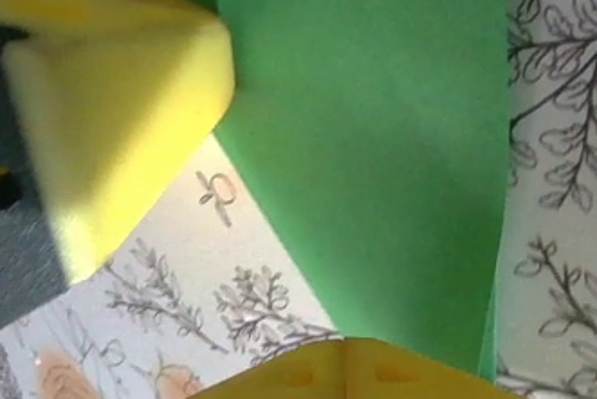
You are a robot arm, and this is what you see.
(1) How far must the end effector move forward until its tips are level with the paper @ 349,35? Reply in plain English.
Solution: 2.2 centimeters forward.
(2) The paper @ 349,35 — how much sideways and how much up or down to line up? Reply in plain English.
Solution: That's 0.1 centimeters to the right and 4.0 centimeters up.
